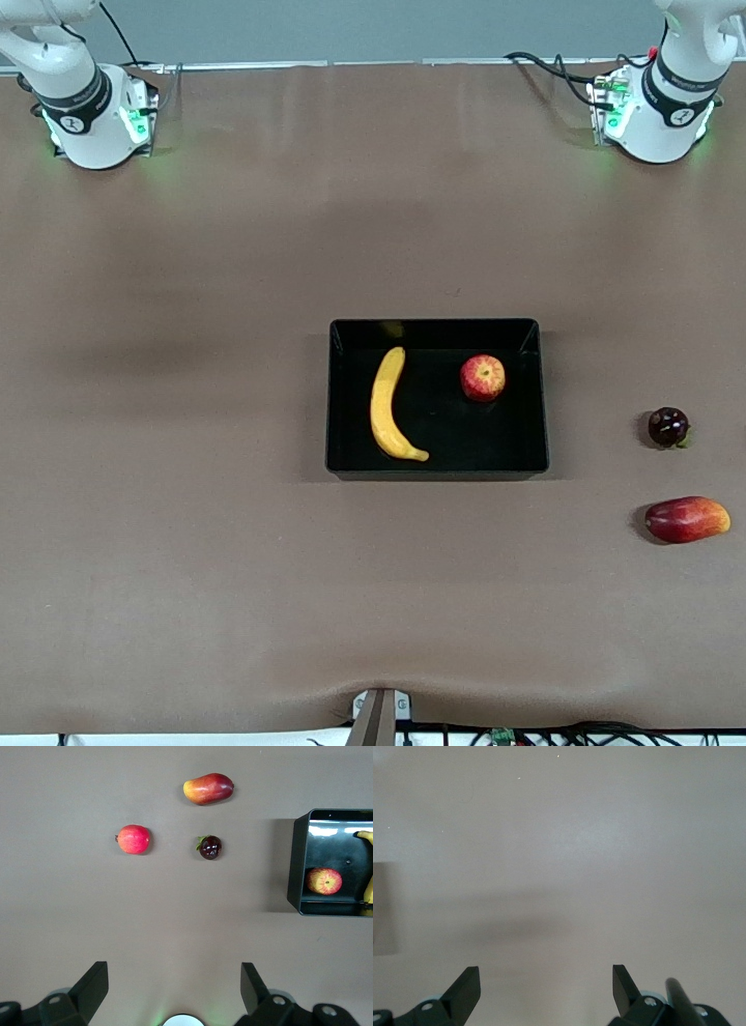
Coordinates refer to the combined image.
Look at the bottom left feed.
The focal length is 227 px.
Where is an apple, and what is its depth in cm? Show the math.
Position in the image: (324, 880)
Edge pixels: (324, 868), (324, 895)
Apparent size = 895 − 868 = 27 px
Physical size ≈ 6.6 cm
Distance = focal length × physical size ÷ apparent size = 227 × 6.6 ÷ 27 = 55.5 cm
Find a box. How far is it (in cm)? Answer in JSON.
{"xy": [295, 862], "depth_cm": 56.2}
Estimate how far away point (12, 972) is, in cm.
72.0
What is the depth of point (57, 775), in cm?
59.9
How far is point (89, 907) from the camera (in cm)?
66.5
